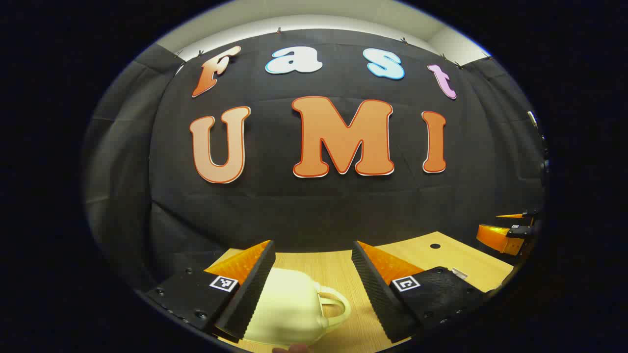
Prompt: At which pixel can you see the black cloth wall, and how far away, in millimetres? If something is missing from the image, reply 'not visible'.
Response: 319,206, 619 millimetres

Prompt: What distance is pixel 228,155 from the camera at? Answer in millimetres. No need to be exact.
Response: Approx. 577 millimetres

